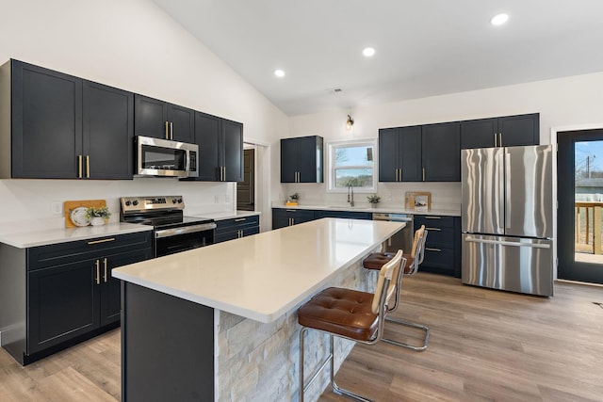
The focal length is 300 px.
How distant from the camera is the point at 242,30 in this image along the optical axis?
3691 millimetres

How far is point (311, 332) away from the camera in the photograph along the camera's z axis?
184cm

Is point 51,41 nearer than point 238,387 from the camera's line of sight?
No

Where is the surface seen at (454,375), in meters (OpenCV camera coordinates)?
(1.04, 1.18, 2.06)

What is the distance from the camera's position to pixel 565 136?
3.92 metres

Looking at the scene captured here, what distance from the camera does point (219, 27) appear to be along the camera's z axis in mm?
3717

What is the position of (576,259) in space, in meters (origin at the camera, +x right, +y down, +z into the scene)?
(3.53, 0.75, 3.92)

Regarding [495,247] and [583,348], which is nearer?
[583,348]

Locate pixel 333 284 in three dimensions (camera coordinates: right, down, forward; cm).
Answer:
(22, 59, 214)

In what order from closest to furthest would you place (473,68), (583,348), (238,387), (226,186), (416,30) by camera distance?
(238,387)
(583,348)
(416,30)
(473,68)
(226,186)

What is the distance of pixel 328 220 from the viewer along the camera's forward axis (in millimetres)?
3141

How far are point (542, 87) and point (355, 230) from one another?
3.59 meters

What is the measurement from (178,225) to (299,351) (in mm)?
2062

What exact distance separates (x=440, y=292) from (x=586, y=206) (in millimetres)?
2191

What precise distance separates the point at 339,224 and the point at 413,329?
113 centimetres

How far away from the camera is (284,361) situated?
1.56 metres

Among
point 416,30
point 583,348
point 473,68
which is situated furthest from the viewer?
point 473,68

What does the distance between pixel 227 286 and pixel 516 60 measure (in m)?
4.29

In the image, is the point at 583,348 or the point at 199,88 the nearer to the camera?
the point at 583,348

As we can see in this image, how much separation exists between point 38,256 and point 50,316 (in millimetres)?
468

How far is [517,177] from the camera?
3506 millimetres

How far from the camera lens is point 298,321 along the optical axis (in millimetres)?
1569

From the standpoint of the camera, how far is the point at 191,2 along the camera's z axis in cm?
339
